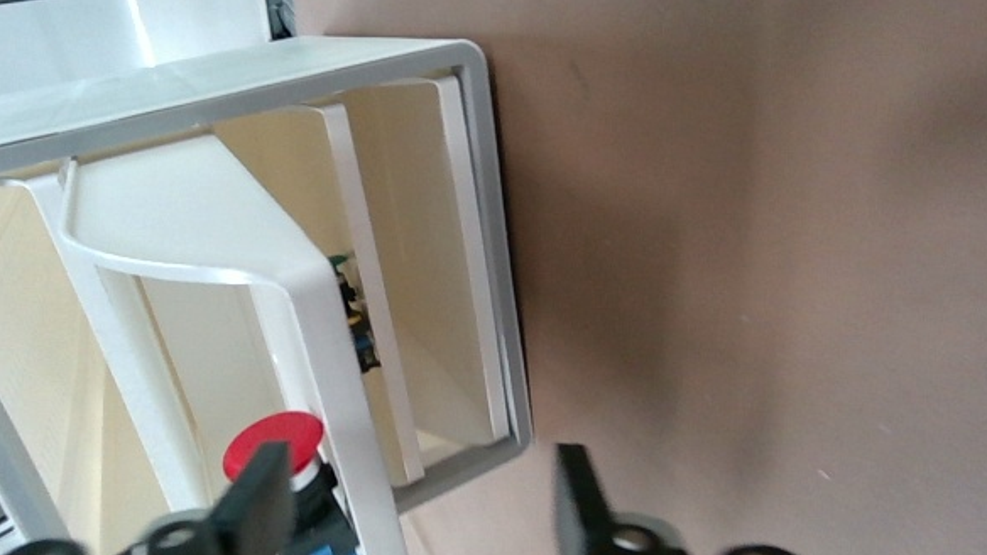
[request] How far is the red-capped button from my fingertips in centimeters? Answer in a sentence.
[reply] The separation between the fingertips and the red-capped button measures 12.1cm.
